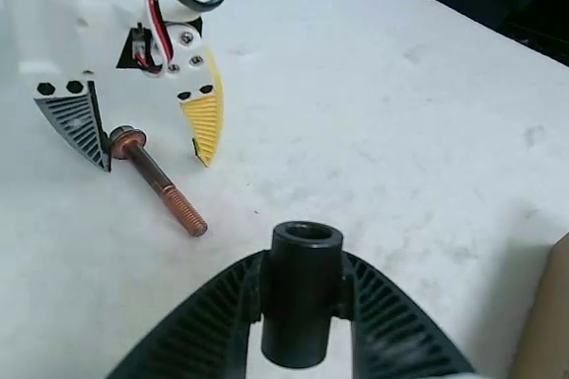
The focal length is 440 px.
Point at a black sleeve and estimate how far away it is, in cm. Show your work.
Pixel: (301, 247)
Endpoints: (304, 221), (304, 368)
Apparent span = 368 - 221 = 147 px
Real span: about 4.3 cm
Distance from the camera = focal length * real span / apparent span = 440 * 4.3 / 147 = 12.9 cm
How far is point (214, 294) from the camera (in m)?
0.11
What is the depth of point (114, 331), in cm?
19.5
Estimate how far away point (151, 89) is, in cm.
28.6
